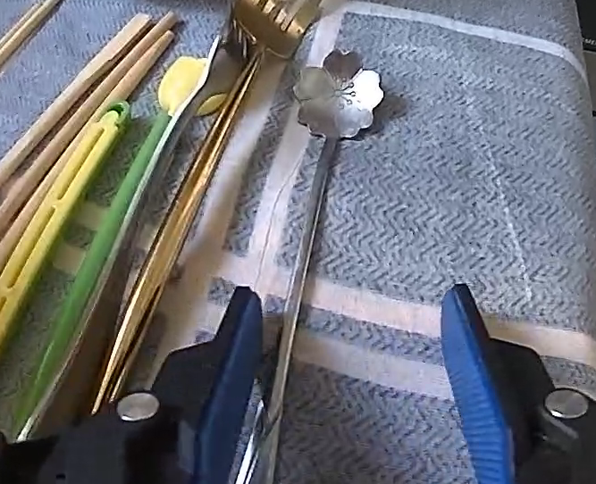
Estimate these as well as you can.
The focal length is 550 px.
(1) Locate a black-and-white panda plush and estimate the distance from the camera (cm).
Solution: not in the image
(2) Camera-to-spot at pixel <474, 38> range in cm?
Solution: 18.2 cm
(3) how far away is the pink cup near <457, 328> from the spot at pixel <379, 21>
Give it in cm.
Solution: no pink cup visible
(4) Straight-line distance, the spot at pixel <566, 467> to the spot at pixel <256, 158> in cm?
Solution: 11.9 cm
